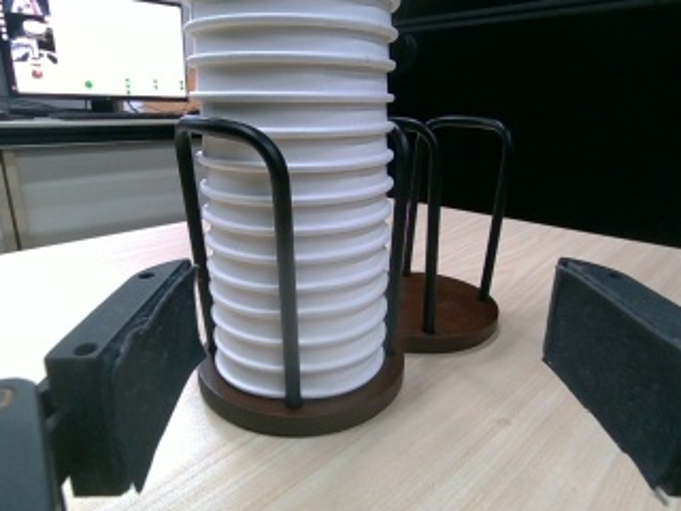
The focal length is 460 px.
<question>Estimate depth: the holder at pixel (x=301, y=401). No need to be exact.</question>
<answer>~20 centimetres</answer>
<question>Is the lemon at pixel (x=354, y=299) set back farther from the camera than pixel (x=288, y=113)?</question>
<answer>I can't see the lemon here.</answer>
